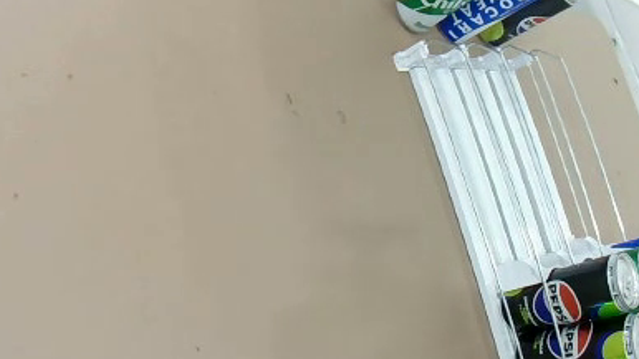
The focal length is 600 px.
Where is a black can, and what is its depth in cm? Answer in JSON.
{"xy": [610, 278], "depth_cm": 50.1}
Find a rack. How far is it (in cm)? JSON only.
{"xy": [472, 98], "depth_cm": 67.8}
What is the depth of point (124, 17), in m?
0.422
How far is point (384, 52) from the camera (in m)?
0.607
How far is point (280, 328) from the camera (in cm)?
43.8
